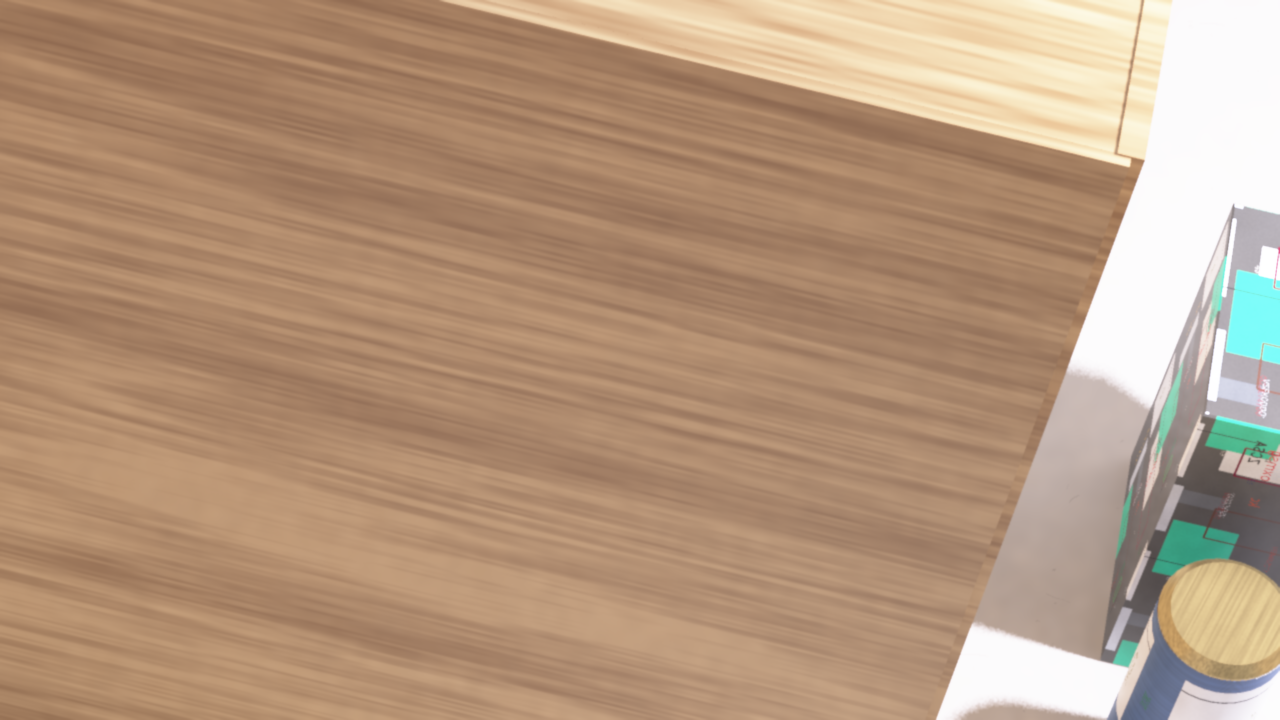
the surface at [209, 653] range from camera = 5.9 ft
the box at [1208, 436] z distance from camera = 6.2 ft
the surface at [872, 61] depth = 4.9 ft
